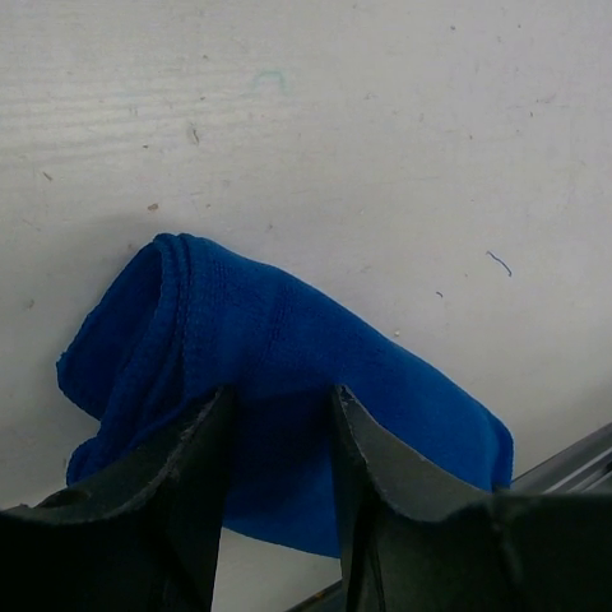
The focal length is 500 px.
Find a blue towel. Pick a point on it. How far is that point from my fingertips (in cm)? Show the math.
Where the fingertips would meet: at (281, 392), depth ≈ 14.8 cm
Blue towel: at (196, 318), depth ≈ 13.7 cm
Ahead = object depth - fingertip depth = 13.7 - 14.8 = -1.1 cm
Right of the fingertips ≈ -2.3 cm
Down from the fingertips ≈ -2.2 cm
Straight-line distance = √(ahead² + right² + down²) = √((-1.1)² + (-2.3)² + (-2.2)²) = 3.4 cm
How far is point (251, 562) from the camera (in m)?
0.21
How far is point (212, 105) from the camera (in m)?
0.17
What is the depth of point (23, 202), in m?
0.15
